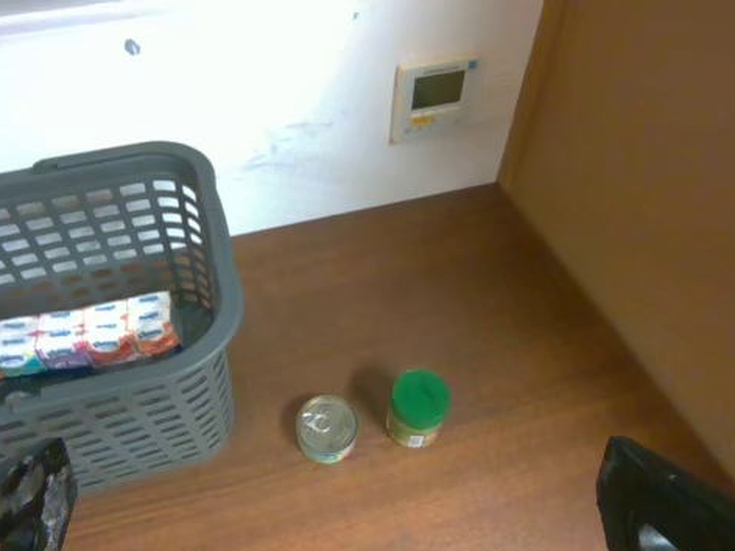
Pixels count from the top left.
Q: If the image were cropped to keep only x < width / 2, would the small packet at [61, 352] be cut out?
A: No.
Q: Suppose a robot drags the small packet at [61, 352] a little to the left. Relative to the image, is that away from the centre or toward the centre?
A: Away from the centre.
